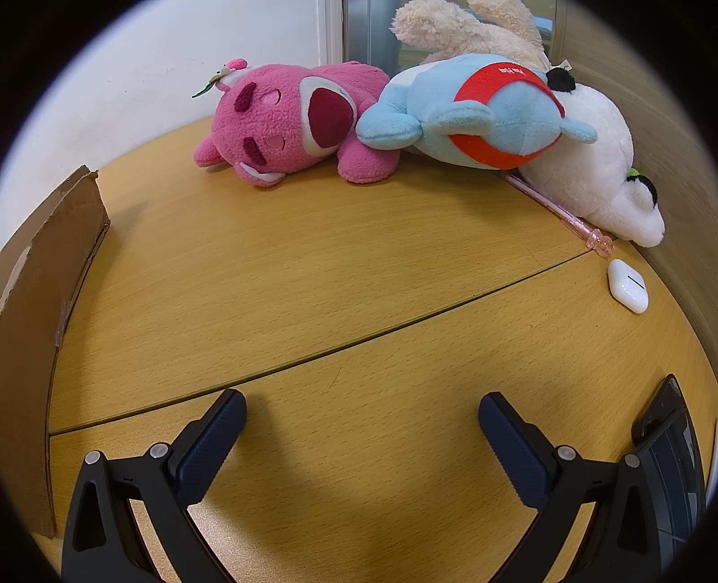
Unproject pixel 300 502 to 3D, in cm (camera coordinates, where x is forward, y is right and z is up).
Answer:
(8.5, -2.3, -7.3)

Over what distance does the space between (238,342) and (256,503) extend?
3.00 inches

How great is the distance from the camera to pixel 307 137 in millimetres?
184

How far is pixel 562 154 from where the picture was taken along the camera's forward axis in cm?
14.7

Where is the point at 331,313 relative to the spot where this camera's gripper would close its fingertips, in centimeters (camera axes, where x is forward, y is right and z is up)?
(0.7, -1.5, 3.5)

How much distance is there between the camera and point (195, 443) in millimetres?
68

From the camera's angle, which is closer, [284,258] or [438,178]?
[284,258]

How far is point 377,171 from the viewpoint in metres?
0.21

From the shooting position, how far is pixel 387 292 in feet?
0.47

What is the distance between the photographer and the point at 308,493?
8.7 cm

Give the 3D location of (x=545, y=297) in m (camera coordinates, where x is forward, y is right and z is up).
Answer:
(0.143, 0.114, 0.008)

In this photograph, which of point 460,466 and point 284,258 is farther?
point 284,258

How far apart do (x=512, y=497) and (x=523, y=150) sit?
0.19 meters

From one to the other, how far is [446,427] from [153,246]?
24.1 cm

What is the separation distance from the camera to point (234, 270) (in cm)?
15.6

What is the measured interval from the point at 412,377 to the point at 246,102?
0.745 feet

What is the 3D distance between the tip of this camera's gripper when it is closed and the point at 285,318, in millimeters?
51

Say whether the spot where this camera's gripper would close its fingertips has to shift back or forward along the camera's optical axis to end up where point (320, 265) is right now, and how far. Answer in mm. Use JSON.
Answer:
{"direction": "forward", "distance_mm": 27}

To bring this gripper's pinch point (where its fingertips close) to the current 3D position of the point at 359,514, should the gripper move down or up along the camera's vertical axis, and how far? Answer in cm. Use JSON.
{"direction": "down", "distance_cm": 3.9}

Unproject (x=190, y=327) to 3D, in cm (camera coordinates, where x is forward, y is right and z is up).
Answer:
(13.1, -9.4, -0.9)

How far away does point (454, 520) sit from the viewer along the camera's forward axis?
0.08 metres

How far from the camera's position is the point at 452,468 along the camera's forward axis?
92mm

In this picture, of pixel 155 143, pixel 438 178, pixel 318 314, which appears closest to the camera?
pixel 318 314

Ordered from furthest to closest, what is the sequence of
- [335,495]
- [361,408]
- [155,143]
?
[155,143] > [361,408] > [335,495]

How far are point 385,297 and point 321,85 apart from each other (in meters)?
0.18

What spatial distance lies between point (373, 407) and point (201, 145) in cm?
32.3
